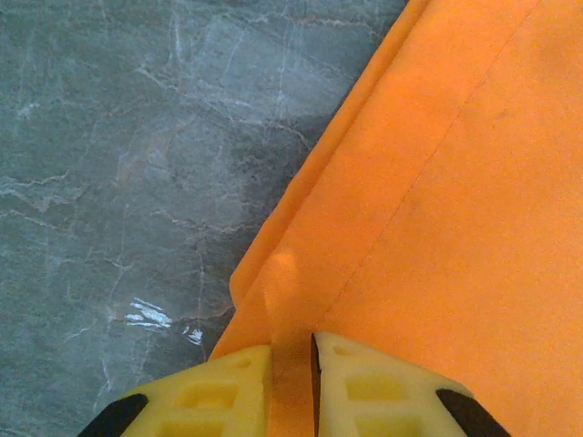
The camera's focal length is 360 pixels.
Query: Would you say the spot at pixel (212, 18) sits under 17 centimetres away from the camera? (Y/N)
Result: Y
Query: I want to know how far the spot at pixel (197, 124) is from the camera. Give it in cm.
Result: 9.3 centimetres
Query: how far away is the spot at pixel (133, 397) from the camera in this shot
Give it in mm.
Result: 64 millimetres
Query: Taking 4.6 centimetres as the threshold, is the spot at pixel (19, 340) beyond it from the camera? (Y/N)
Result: Y
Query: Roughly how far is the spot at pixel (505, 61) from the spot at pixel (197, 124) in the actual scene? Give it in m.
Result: 0.080 metres
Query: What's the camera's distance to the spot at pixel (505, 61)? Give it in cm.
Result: 8.9 centimetres
